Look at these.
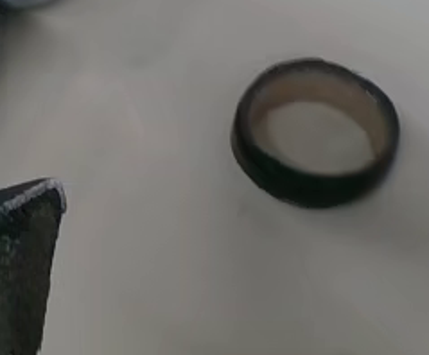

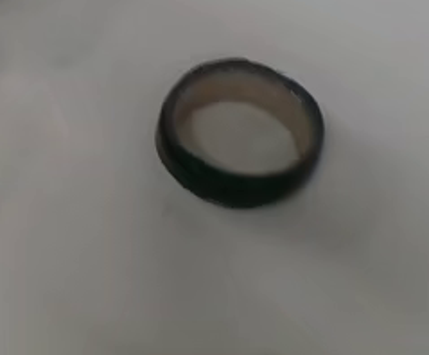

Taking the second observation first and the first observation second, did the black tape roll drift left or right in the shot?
Right
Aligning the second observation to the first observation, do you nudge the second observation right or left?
Right
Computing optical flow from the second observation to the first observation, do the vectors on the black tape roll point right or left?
Right
